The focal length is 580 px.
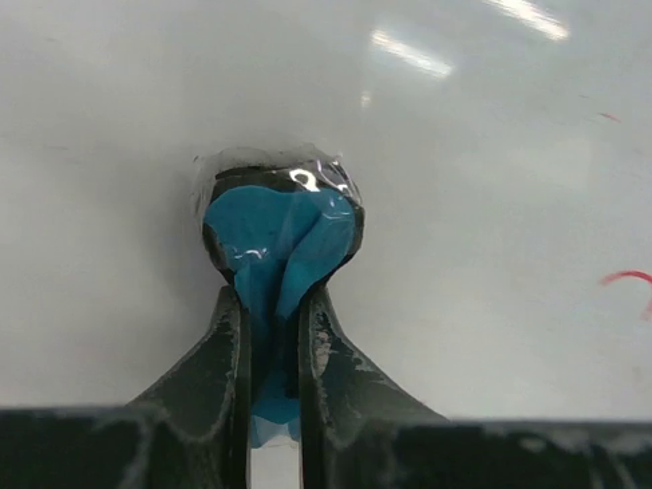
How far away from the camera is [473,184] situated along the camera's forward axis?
0.157 meters

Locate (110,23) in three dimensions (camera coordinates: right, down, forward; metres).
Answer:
(-0.048, -0.049, 0.123)

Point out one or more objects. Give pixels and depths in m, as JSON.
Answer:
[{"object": "small blue eraser", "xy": [280, 232], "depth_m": 0.116}]

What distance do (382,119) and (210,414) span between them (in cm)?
9.3

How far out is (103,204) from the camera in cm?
14.4

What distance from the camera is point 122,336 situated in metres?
0.163

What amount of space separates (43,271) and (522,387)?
0.498 feet

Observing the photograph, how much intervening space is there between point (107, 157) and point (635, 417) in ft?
0.637

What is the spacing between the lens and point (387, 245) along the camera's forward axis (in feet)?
0.531

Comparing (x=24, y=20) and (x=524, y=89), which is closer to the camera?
(x=24, y=20)

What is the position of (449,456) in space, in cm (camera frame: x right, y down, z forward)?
(0.7, 1.1, 3.2)

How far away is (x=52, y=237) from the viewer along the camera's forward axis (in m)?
0.146

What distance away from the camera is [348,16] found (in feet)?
0.428

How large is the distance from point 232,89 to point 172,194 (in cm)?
3.1

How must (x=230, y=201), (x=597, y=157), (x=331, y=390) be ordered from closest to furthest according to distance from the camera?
1. (x=331, y=390)
2. (x=230, y=201)
3. (x=597, y=157)

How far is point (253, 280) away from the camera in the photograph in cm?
11.7

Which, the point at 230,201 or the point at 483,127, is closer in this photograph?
the point at 230,201

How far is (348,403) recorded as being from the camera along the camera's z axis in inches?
3.05
